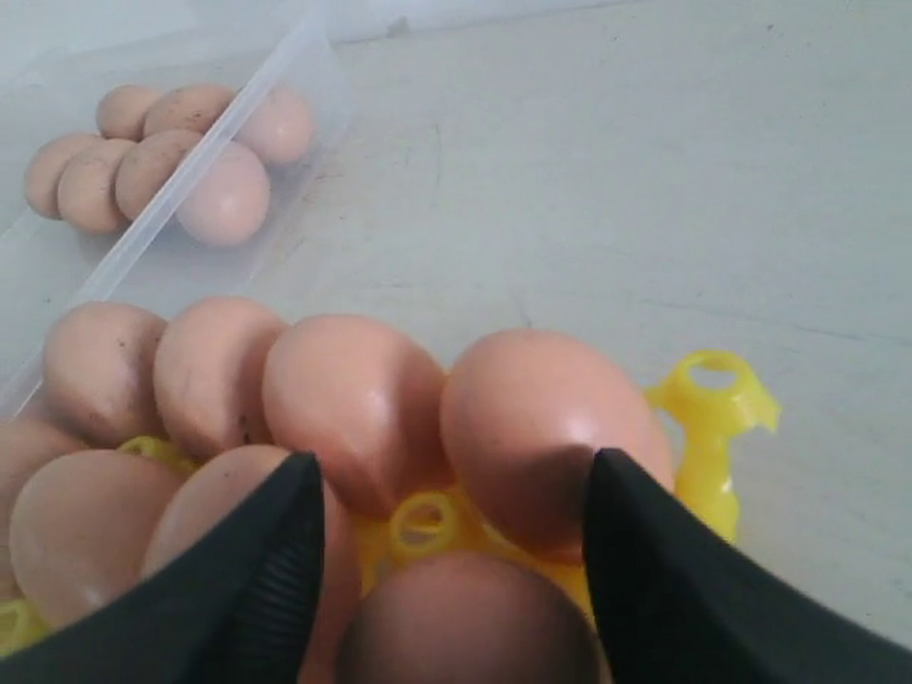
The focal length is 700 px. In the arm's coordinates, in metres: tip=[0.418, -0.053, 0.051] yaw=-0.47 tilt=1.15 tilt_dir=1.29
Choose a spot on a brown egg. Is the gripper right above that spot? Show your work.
Brown egg: at (533, 402)
Spot straight below the gripper: (488, 546)
Gap right in the image: about 0.016 m
Gap up in the image: about 0.018 m
Image right, in the arm's axes = (cos(yaw), sin(yaw)) = (cos(-0.47), sin(-0.47)) = (0.892, -0.453)
Image up, in the arm's axes = (-sin(yaw), cos(yaw)) = (0.453, 0.892)
Move = gap right * image right + gap up * image up = 0.016 * (0.892, -0.453) + 0.018 * (0.453, 0.892) = (0.022, 0.009) m
Target = tip + move = (0.418, -0.053) + (0.022, 0.009) = (0.440, -0.044) m
Distance to move = sqrt(0.022^2 + 0.009^2) = 0.024 m
Lined up (within 0.02 m)? 0.024 >= 0.02, so no
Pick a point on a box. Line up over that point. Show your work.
Box: at (153, 267)
Spot straight below the gripper: (488, 546)
Gap right in the image: about -0.149 m
Gap up in the image: about 0.155 m
Image right, in the arm's axes = (cos(yaw), sin(yaw)) = (cos(-0.47), sin(-0.47)) = (0.892, -0.453)
Image up, in the arm's axes = (-sin(yaw), cos(yaw)) = (0.453, 0.892)
Move = gap right * image right + gap up * image up = -0.149 * (0.892, -0.453) + 0.155 * (0.453, 0.892) = (-0.063, 0.206) m
Target = tip + move = (0.418, -0.053) + (-0.063, 0.206) = (0.355, 0.153) m
Distance to move = sqrt((-0.063)^2 + 0.206^2) = 0.215 m
Lined up to begin with (within 0.02 m)? 0.215 >= 0.02, so no
